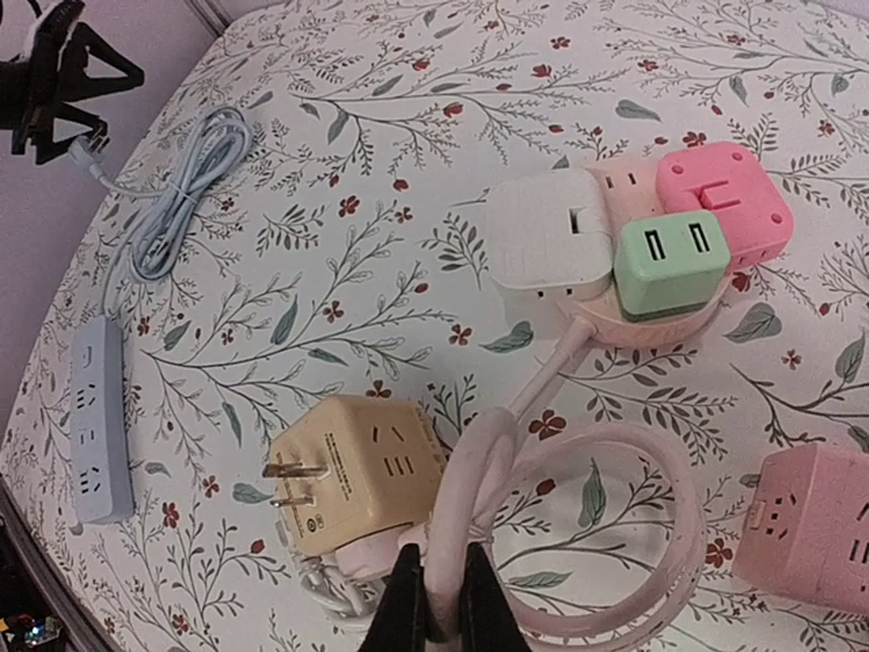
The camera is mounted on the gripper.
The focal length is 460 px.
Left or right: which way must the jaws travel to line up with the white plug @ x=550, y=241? right
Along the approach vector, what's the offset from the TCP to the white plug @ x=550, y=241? about 13.5 cm
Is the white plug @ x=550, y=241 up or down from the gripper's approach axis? up
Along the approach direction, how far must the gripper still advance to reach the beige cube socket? about 8.3 cm
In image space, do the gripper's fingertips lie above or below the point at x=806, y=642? above
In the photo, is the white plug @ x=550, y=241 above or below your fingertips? above
